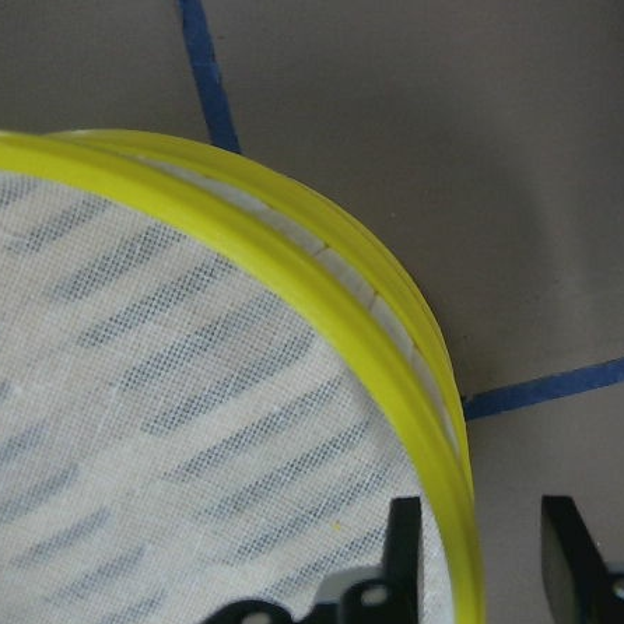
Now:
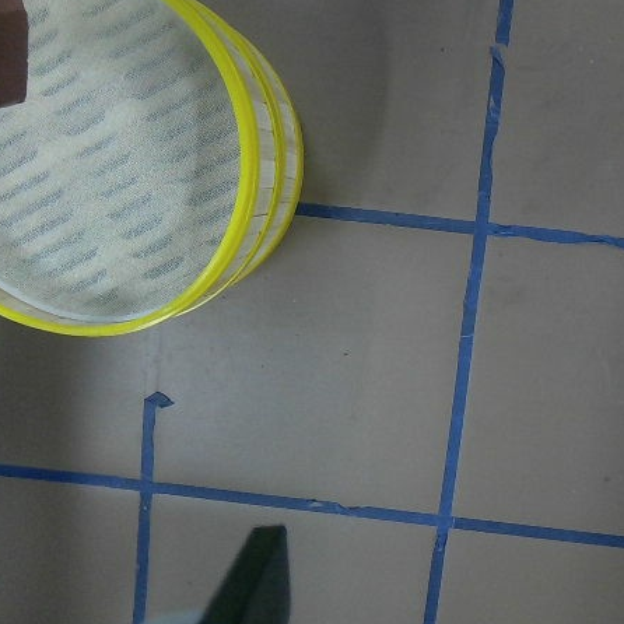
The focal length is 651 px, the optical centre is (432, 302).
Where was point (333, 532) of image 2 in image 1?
out of view
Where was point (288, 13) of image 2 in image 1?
[431, 50]
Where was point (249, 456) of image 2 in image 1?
out of view
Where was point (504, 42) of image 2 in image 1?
out of view
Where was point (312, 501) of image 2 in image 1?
out of view
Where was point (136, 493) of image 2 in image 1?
out of view
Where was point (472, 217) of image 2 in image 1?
out of view
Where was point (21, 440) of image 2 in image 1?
out of view
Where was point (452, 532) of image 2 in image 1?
out of view
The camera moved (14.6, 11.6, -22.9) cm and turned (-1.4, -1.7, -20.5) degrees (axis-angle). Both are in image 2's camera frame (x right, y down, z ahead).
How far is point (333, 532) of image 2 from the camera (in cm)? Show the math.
Same point in image 1: out of view, so can't triangulate
Estimated depth: about 53.0 cm
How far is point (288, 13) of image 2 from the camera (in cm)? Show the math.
Same point in image 1: (431, 50)
Lens distortion: small
With the camera's turn undone = (431, 50) rotated by (1.4, 1.7, 20.5) degrees = (542, 51)
Shift in x = 542 - 288 = 254 px
Pixels from centre = 542 - 432 = 110 px
Depth = (focal length * move right - pixels from centre * move ahead) / shift = (651 * 14.6 - 110 * (-22.9)) / 254 = (9504.6 - (-2519)) / 254 = 12023.6 / 254 = 47.3 cm
